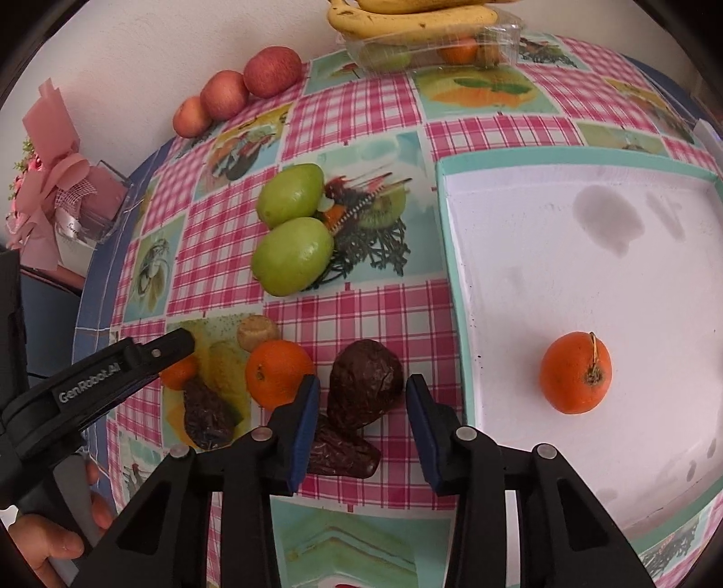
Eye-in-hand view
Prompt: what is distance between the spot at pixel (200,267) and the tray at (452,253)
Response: around 206 mm

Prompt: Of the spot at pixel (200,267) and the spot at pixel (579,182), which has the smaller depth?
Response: the spot at pixel (579,182)

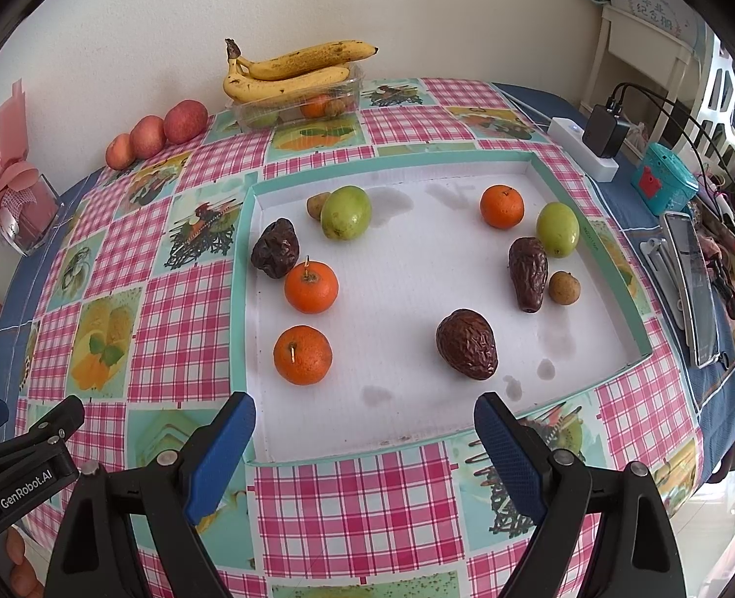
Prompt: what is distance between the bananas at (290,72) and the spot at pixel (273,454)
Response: around 441 mm

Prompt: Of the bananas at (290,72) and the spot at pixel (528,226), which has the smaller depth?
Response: the spot at pixel (528,226)

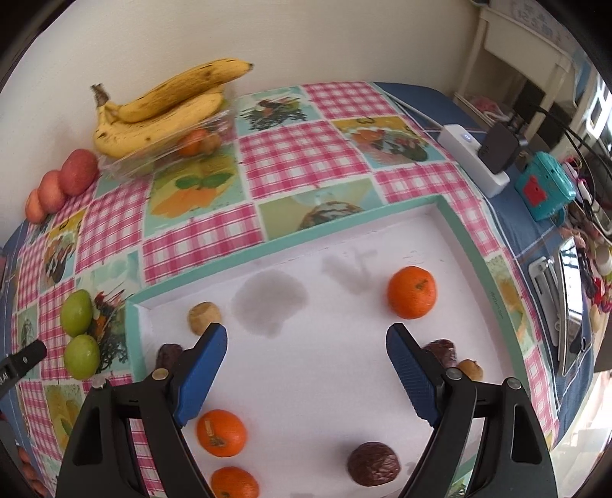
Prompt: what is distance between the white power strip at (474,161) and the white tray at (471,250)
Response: around 151 mm

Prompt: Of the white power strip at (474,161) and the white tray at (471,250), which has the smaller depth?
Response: the white tray

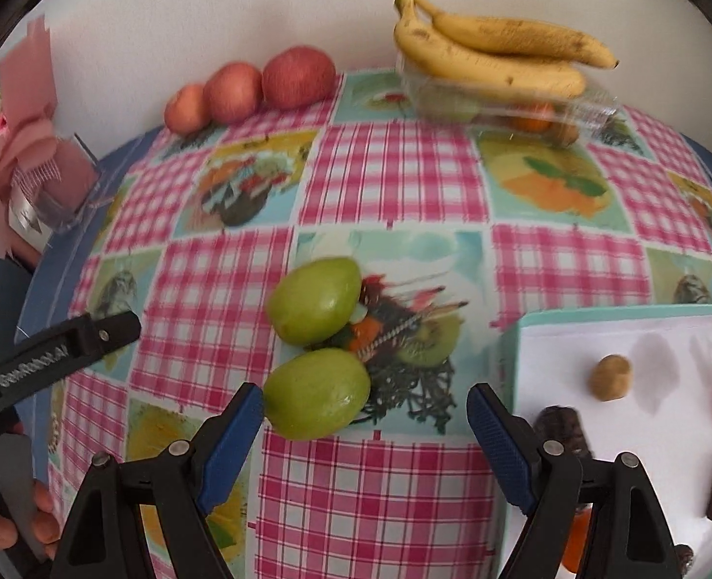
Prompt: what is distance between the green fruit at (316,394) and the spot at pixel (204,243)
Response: around 157 mm

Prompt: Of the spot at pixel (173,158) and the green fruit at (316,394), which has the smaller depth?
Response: the green fruit at (316,394)

